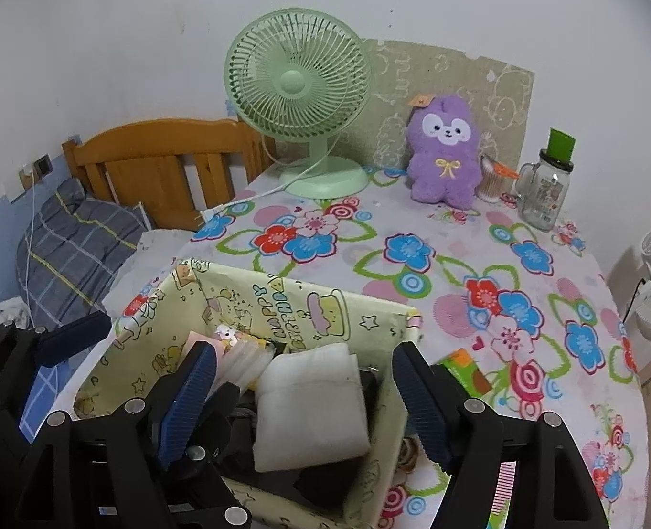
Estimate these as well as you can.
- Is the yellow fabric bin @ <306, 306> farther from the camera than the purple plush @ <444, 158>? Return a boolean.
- false
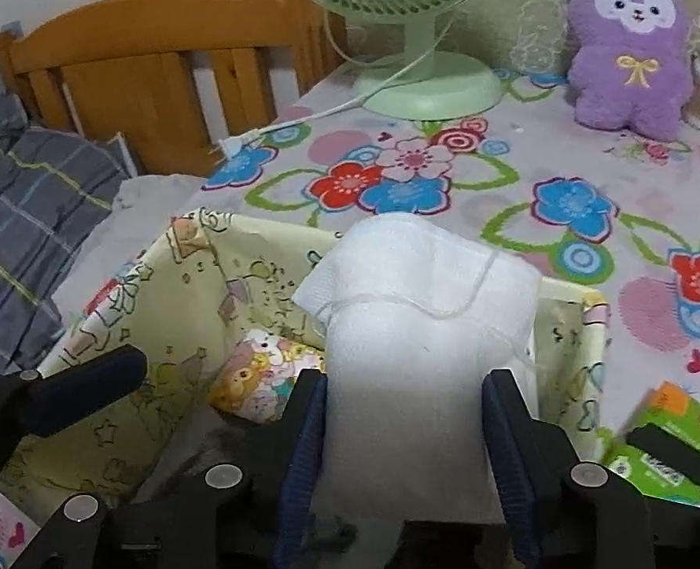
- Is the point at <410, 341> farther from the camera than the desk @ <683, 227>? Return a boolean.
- false
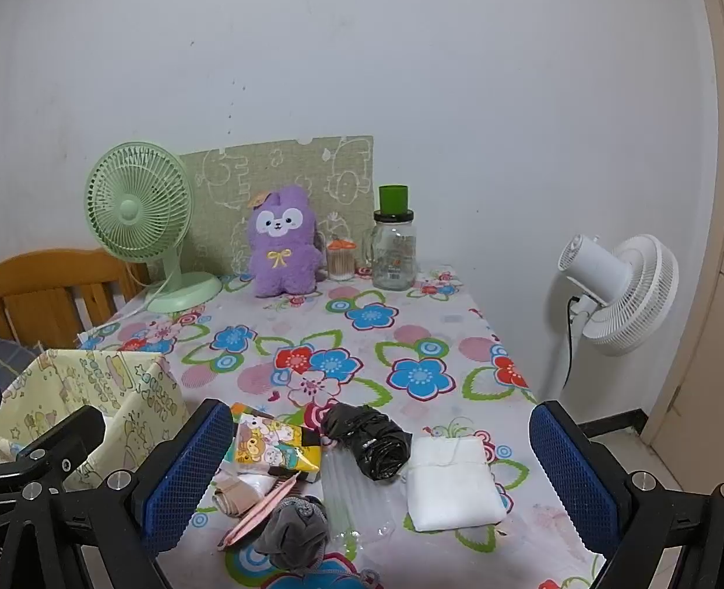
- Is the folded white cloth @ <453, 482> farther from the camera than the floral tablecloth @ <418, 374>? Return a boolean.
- false
